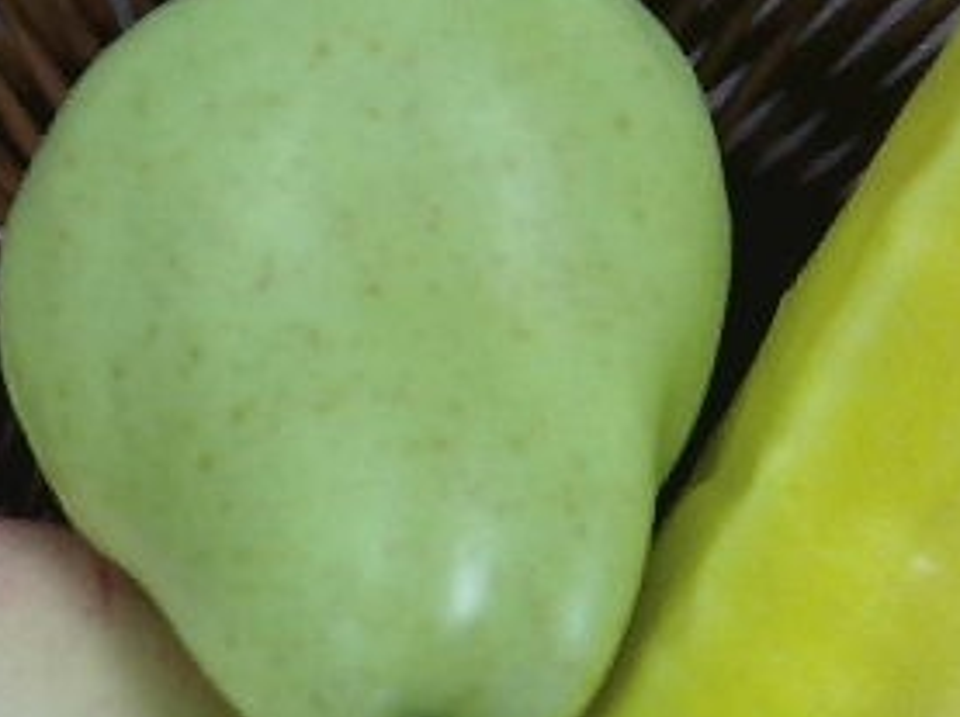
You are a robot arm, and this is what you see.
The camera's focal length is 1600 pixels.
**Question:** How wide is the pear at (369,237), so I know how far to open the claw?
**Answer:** ~7.1 cm

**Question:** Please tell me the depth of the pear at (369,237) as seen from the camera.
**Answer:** ~13.5 cm

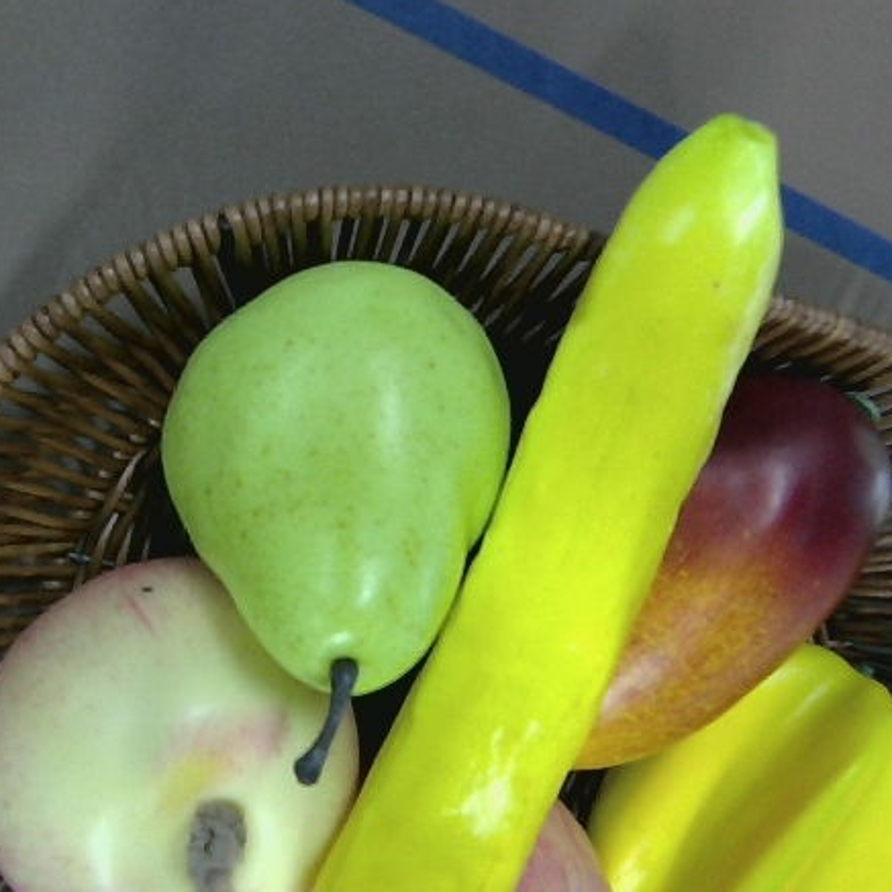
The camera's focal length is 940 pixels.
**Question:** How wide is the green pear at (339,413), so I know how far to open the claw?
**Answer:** ~6.7 cm

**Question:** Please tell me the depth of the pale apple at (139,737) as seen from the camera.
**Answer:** ~17.5 cm

